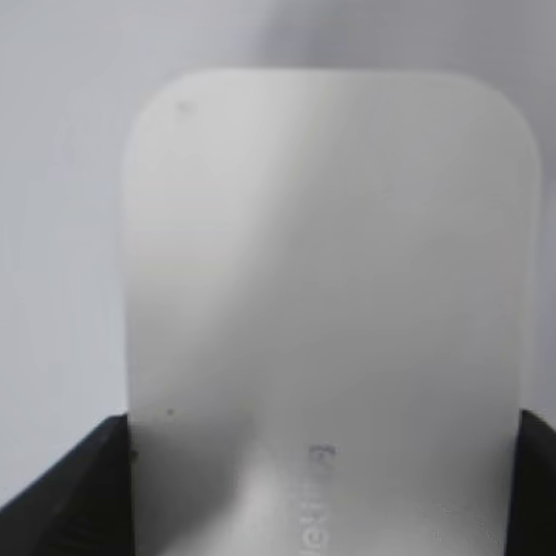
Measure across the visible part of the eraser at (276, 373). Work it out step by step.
True size ≈ 6.1 cm
Endpoints: (128, 373), (521, 373)
Size in pixels = 521 − 128 = 393 px
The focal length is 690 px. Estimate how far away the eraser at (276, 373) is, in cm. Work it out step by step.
Depth = focal length × true size / size in pixels = 690 × 6.1 / 393 = 10.7 cm
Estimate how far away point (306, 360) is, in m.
0.108
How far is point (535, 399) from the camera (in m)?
0.204
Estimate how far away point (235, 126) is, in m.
0.102
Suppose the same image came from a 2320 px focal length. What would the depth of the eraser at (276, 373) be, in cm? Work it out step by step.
Depth = focal length × true size / size in pixels = 2320 × 6.1 / 393 = 36.0 cm
